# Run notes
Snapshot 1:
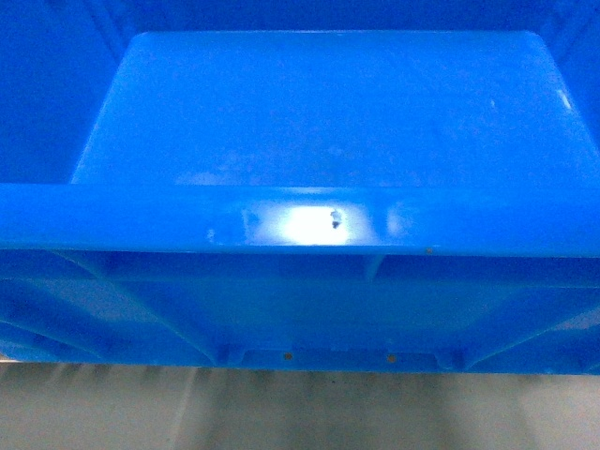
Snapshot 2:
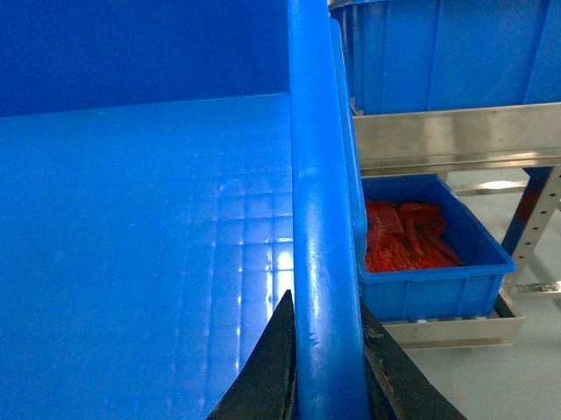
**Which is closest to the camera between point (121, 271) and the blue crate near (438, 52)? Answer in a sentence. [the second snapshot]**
Between point (121, 271) and the blue crate near (438, 52), the one more in the foreground is point (121, 271).

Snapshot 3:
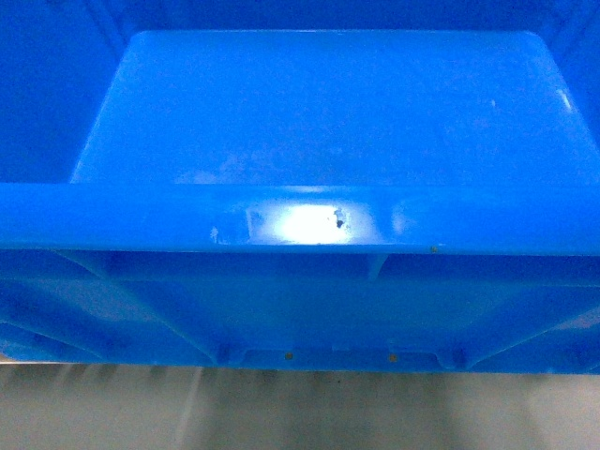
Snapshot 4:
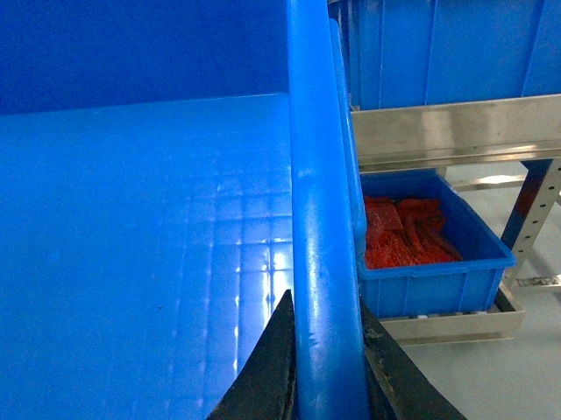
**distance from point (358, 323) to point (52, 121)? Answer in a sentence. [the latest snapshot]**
The Euclidean distance from point (358, 323) to point (52, 121) measures 35.2 cm.

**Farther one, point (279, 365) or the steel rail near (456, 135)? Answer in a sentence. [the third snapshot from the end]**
Of point (279, 365) and the steel rail near (456, 135), the more remote from the camera is the steel rail near (456, 135).

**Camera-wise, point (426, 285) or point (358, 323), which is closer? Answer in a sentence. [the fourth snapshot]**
From the camera's viewpoint, the closer of point (426, 285) and point (358, 323) is point (358, 323).

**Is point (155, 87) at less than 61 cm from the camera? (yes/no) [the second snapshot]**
yes

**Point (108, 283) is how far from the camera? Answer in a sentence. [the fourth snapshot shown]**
The image puts point (108, 283) at a depth of 25.0 cm.

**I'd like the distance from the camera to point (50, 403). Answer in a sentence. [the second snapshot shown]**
Point (50, 403) lies at roughly 21.8 cm from the camera.

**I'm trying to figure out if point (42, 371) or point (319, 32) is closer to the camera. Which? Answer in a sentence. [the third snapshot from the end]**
Of point (42, 371) and point (319, 32), nearest the camera position is point (319, 32).

